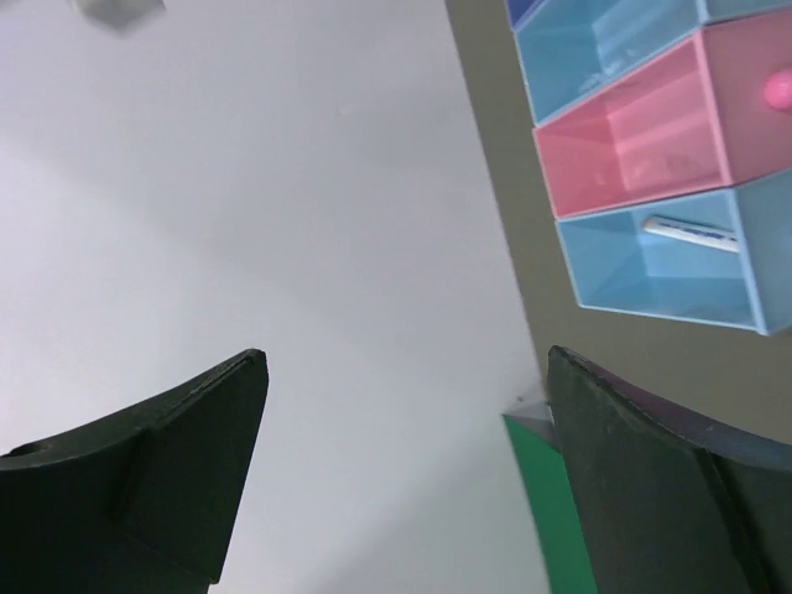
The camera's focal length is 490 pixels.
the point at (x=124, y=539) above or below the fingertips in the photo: below
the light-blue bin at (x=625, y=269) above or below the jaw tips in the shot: above
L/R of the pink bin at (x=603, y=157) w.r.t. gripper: right
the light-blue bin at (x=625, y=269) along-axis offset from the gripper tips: 0.20 m
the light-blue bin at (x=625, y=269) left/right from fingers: 0.18 m to the right
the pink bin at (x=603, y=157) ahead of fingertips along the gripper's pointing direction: 0.26 m
